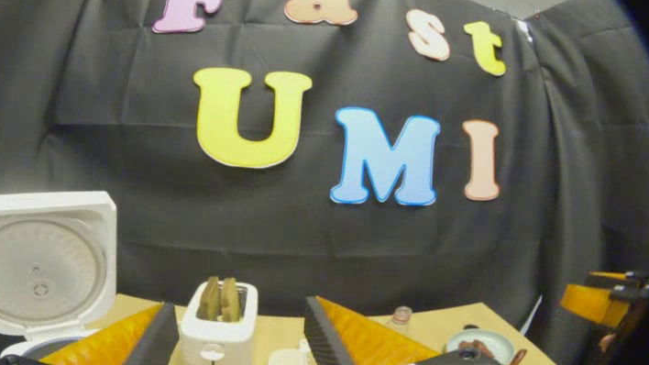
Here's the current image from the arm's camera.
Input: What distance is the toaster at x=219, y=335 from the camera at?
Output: Estimated at 16.3 inches.
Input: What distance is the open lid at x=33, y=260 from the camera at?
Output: Estimated at 8.6 inches.
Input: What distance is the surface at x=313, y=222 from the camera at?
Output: Estimated at 34.3 inches.
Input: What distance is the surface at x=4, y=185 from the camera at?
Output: Estimated at 17.5 inches.
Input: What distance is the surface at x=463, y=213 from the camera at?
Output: Estimated at 38.6 inches.
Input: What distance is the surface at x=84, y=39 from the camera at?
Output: Estimated at 25.4 inches.
